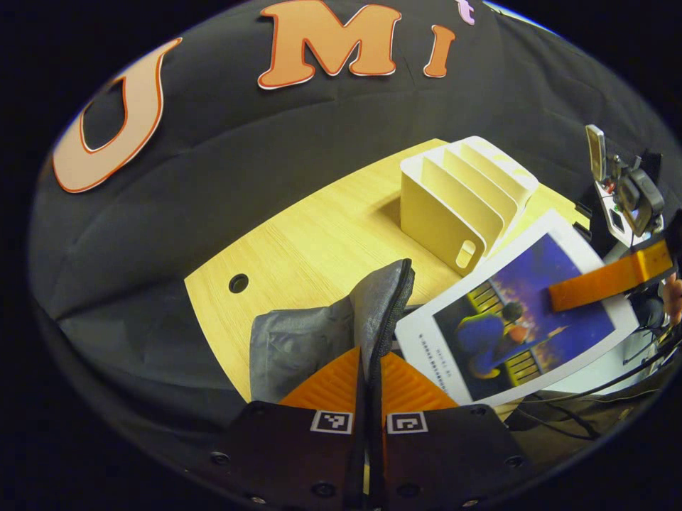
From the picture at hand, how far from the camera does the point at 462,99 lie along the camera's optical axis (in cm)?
58.5

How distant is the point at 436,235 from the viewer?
0.454m

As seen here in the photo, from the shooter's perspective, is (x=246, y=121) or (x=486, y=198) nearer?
(x=246, y=121)

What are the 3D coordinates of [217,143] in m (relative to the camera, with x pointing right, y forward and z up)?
(-0.265, 0.371, 0.266)

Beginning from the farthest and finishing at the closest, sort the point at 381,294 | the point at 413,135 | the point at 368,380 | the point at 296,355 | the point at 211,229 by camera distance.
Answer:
the point at 413,135 > the point at 211,229 > the point at 296,355 > the point at 381,294 > the point at 368,380

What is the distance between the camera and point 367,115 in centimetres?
55.4

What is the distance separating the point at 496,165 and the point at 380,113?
38.9 cm

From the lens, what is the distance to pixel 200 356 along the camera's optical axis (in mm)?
500

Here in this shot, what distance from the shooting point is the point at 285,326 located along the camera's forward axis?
0.398m

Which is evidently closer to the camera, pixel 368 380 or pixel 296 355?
pixel 368 380

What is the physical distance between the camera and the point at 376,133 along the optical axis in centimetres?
64.0

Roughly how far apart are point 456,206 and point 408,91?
49.0cm

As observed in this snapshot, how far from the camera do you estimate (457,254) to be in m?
0.426

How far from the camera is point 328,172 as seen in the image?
2.200 feet

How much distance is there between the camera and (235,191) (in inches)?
19.81

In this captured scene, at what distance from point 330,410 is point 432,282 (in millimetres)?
434

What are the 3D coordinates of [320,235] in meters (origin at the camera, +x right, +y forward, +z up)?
(-0.055, 0.591, 0.060)

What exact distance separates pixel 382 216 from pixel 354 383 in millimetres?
554

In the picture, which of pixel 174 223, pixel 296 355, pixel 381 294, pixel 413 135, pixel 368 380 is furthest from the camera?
pixel 413 135

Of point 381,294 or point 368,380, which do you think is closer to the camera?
point 368,380

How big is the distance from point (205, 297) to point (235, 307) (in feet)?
0.377

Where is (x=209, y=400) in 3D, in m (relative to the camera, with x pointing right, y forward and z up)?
(-0.382, 0.422, -0.442)

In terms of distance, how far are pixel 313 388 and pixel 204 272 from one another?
61.5cm
